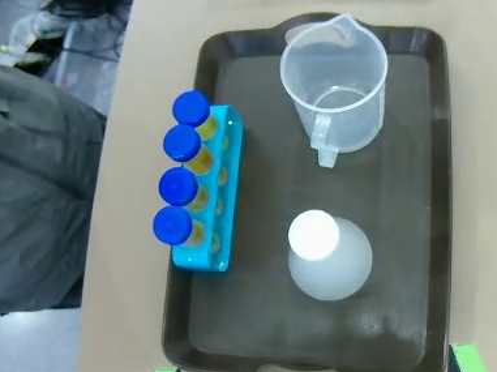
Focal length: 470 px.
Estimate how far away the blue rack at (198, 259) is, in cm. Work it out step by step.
Real size ≈ 17.1 cm
Opposite edges: (199, 269), (220, 106)
Apparent size = √((220 − 199)² + (269 − 106)²) = 164 px
Distance = focal length × real size ÷ apparent size = 470 × 17.1 ÷ 164 = 49.0 cm
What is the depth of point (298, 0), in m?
0.56
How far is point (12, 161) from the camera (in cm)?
52.5
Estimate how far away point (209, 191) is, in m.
0.46
